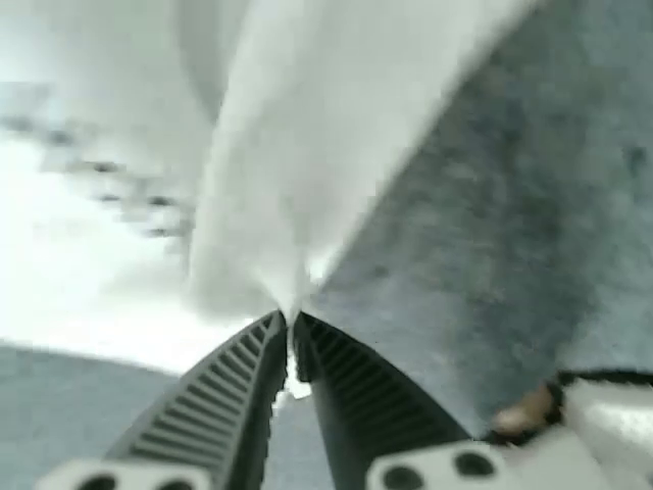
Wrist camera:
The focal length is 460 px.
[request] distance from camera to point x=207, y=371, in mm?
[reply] Approximately 100 mm.
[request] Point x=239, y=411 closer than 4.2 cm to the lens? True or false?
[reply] False
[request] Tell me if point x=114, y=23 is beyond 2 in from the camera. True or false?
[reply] True
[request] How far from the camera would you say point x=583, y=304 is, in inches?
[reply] Approximately 7.5 in.
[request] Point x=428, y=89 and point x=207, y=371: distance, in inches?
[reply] Looks like 3.6 in.
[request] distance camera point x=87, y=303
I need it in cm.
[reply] Close to 15.0 cm.
